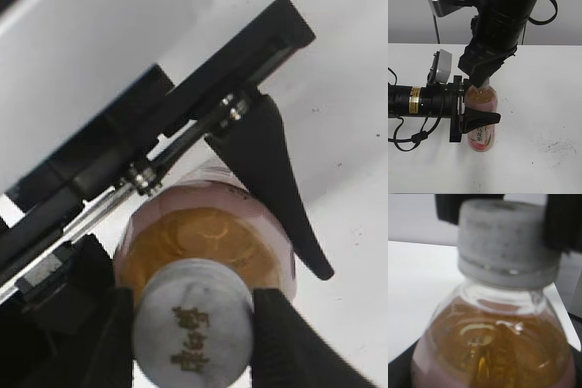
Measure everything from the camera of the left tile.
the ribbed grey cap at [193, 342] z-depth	12 cm
